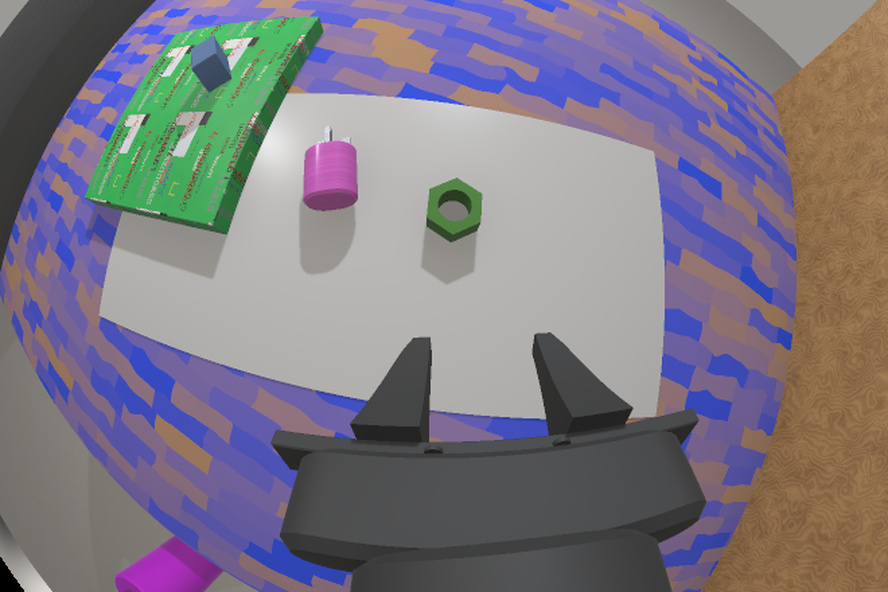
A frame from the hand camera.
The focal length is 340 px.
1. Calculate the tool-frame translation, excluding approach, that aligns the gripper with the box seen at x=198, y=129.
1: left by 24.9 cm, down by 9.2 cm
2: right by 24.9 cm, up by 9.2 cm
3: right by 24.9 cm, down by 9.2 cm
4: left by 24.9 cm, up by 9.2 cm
4
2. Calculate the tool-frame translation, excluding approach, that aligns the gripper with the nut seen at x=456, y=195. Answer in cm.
Left by 0.8 cm, up by 1.9 cm
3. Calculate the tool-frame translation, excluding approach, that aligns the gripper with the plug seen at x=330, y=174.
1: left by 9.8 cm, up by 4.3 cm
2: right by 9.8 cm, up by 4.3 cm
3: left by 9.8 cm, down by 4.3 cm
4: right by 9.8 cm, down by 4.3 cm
1
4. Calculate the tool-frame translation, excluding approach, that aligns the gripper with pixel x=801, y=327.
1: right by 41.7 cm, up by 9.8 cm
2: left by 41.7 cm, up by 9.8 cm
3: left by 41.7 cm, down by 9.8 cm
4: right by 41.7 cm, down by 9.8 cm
4
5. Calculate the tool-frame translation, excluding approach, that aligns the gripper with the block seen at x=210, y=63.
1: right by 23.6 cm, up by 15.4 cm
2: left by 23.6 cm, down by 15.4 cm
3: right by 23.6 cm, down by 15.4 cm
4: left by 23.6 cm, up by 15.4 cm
4
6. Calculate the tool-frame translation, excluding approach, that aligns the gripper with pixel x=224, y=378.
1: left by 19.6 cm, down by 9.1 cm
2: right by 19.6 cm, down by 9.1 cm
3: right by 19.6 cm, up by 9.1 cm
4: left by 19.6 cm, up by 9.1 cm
1
